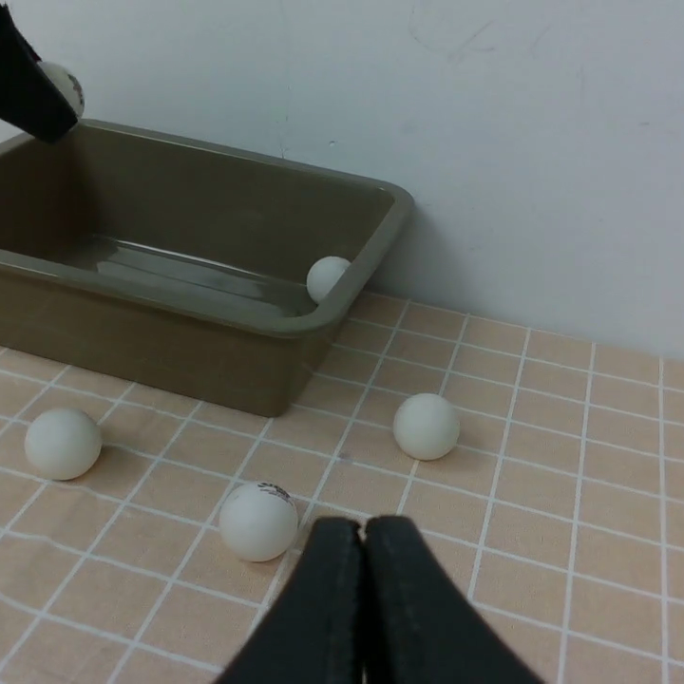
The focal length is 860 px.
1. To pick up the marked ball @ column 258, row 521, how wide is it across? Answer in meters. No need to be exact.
0.04 m wide.
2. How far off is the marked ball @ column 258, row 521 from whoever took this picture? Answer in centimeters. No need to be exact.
43 cm from the camera.
